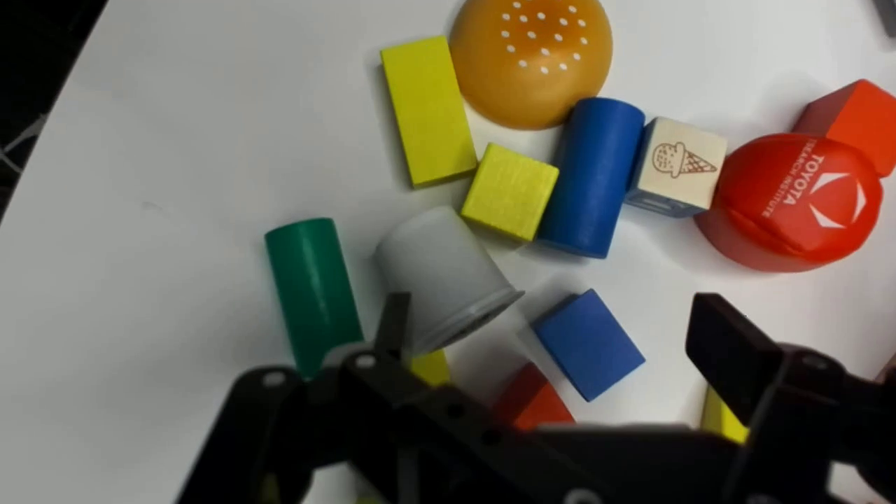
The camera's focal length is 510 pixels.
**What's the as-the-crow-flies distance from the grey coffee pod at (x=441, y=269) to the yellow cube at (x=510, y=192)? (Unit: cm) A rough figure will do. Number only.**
5

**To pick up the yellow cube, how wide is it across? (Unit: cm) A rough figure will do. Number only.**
3

